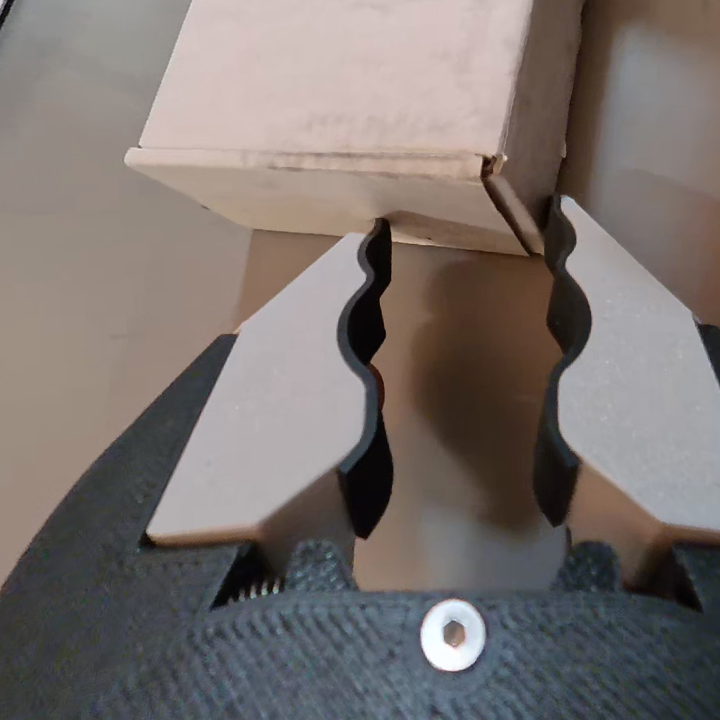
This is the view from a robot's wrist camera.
Query: Of point [236, 516] and point [616, 191], which one is farther from the camera?
(a) point [236, 516] (b) point [616, 191]
Result: (b) point [616, 191]
Query: 80 mm — is point [565, 158] closer than that to the camera?
(a) No (b) Yes
Result: (a) No
Query: Tell me the distance from the camera to point [706, 119].
(a) 27 mm (b) 59 mm (c) 129 mm (d) 281 mm
Result: (c) 129 mm
Query: How far does the camera sit from point [305, 503]?
(a) 151 mm (b) 35 mm (c) 72 mm
Result: (c) 72 mm
Query: delta depth point [278, 90] vs point [531, 81]?
(a) 39 mm (b) 23 mm
Result: (b) 23 mm
